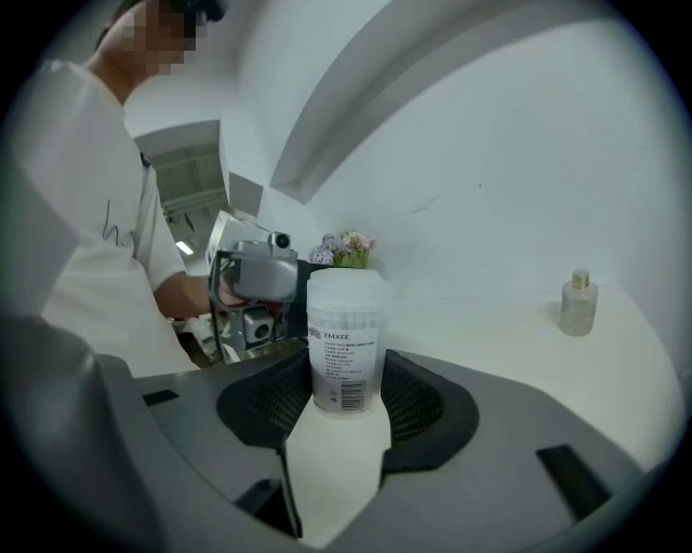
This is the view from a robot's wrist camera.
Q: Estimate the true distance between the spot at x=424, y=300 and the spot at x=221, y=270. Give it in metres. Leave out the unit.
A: 0.538
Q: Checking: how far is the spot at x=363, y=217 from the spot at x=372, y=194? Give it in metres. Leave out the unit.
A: 0.091
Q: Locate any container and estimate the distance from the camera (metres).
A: x=347, y=347, 0.062 metres
